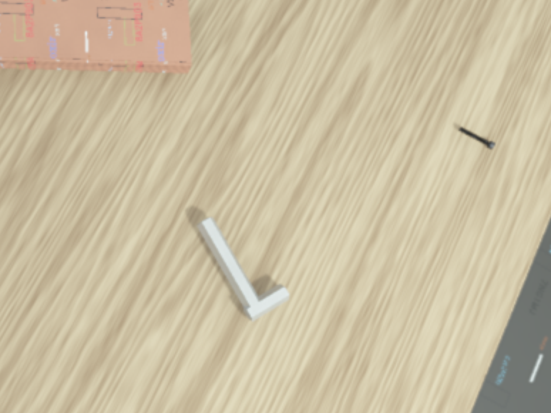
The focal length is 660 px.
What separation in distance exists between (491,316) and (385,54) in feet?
0.527

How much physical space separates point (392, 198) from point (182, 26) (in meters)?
0.146

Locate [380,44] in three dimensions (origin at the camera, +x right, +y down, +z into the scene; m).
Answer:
(0.059, -0.091, 0.388)

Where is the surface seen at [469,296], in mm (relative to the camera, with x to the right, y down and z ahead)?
(108, 51, 374)

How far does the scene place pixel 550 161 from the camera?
0.405 metres

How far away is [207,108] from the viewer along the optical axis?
352mm

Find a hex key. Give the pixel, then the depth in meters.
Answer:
(238,275), 0.331 meters

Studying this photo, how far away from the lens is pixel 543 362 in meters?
1.264

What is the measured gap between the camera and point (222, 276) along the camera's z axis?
13.26 inches

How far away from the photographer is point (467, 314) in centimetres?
37.1

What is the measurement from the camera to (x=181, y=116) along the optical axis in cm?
34.7

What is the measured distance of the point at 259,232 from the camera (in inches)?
13.66

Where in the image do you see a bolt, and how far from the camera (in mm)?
(477, 137), 390 mm

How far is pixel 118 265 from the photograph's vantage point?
32.3 centimetres
